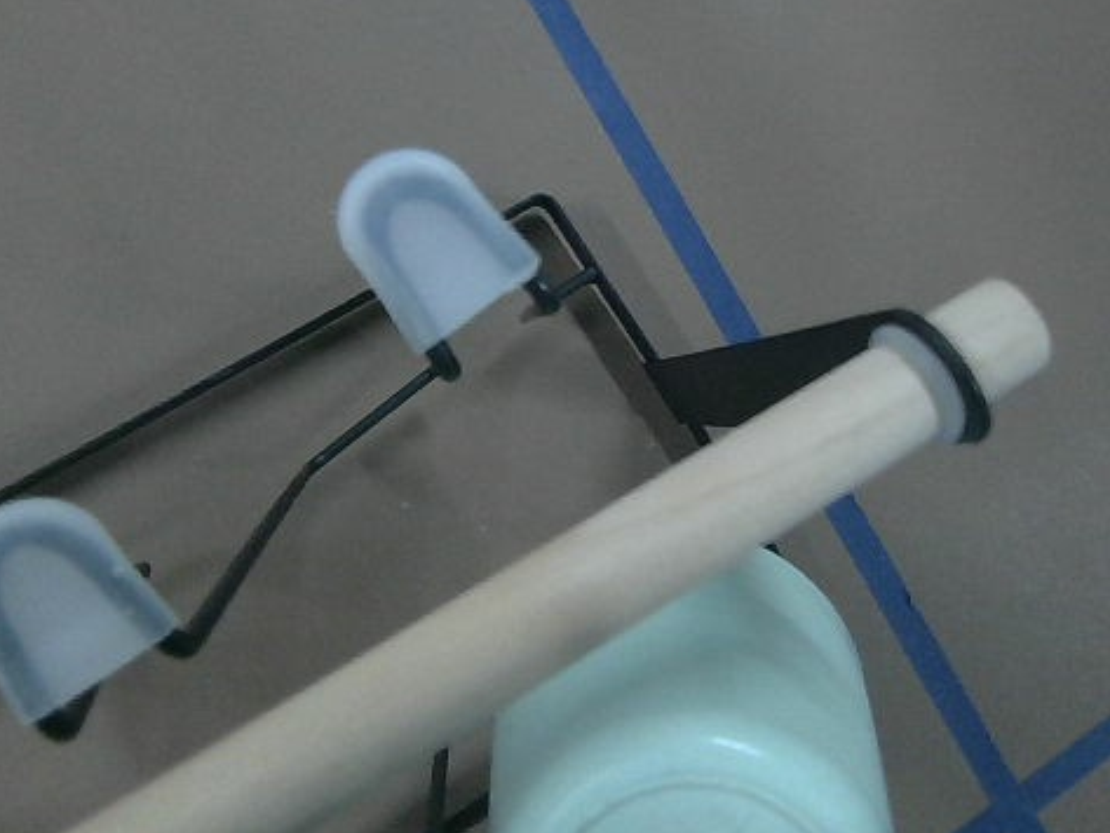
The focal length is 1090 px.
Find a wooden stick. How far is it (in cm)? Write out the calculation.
Location: (313, 754)
Edge pixels: (447, 604), (506, 703)
Span in the image = √((506 - 447)² + (703 - 604)²) = 115 px
True span ≈ 1.3 cm
Depth = focal length · true span / span in the image = 1090 · 1.3 / 115 = 12.3 cm
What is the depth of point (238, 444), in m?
0.291
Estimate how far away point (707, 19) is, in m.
0.327
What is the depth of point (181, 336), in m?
0.291
